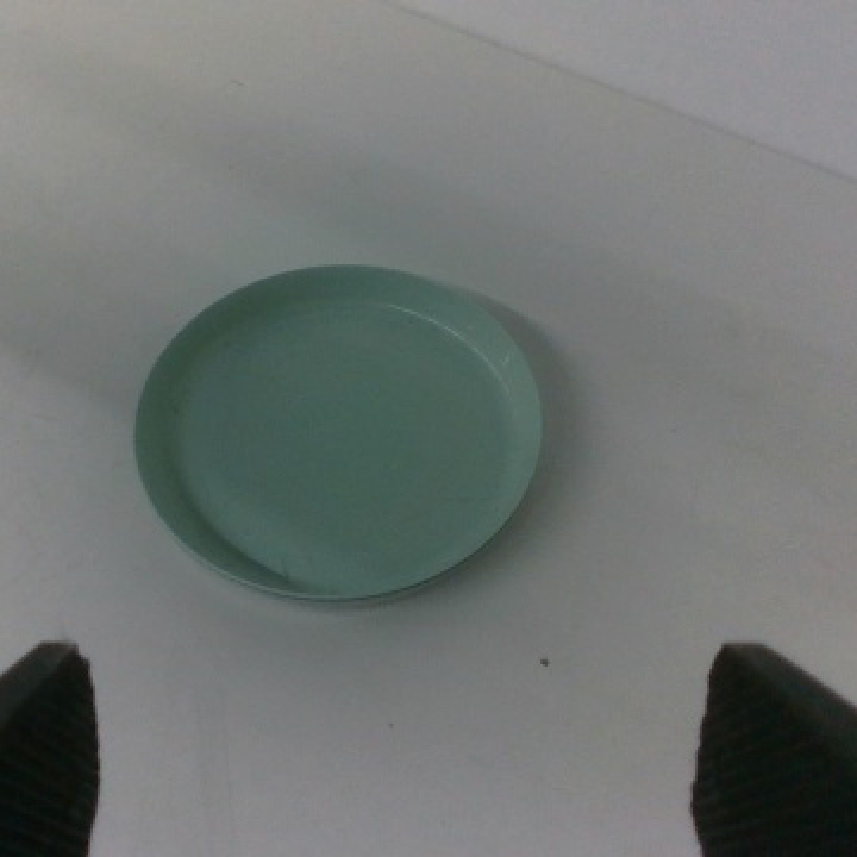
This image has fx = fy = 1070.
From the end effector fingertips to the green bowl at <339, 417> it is 39 centimeters.
